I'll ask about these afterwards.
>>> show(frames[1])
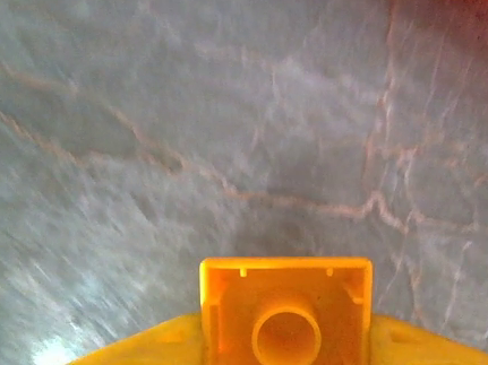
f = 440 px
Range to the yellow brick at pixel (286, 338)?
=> About 0.084 m from the camera.
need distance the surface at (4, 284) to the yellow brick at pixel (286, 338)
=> My estimate is 0.084 m.
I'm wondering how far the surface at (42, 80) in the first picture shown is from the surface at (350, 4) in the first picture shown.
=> Just about 0.088 m.
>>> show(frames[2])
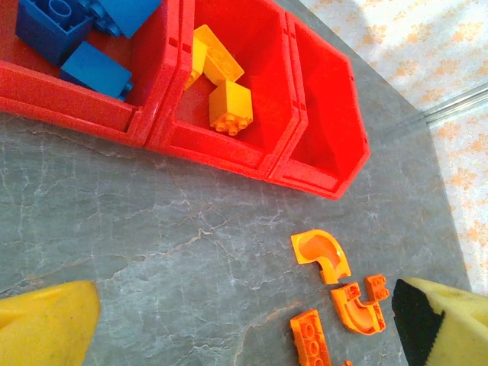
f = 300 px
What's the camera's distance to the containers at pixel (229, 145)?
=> Approximately 0.256 m.
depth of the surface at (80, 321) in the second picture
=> The camera is 0.085 m from the surface at (80, 321) in the second picture.
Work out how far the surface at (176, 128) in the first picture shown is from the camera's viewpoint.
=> Looks like 0.124 m.
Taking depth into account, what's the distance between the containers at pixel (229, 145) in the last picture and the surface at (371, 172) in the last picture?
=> Around 0.340 m, point to point.
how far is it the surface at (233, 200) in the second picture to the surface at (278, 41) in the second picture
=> About 0.168 m.
